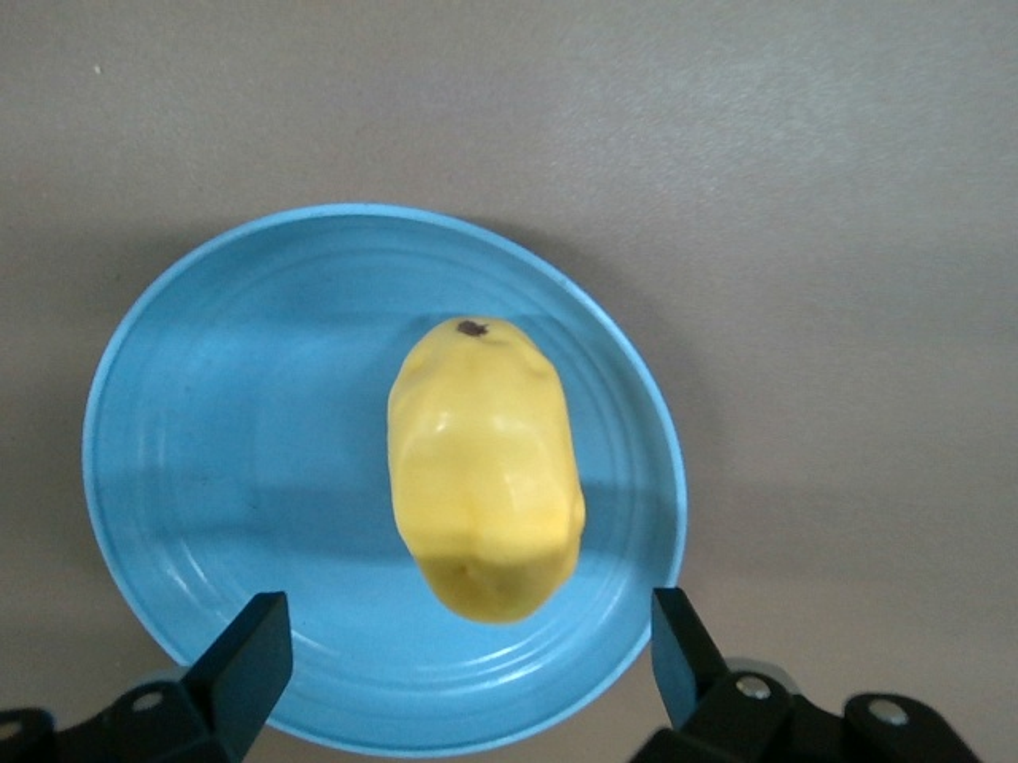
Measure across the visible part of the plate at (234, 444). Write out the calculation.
Physical size ≈ 19.3 cm
Edges: (133, 308), (641, 649)
Size in the image = √((641 - 133)² + (649 - 308)²) = 612 px
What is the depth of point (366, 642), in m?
0.238
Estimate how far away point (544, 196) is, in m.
0.191
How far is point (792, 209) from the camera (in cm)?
18.7
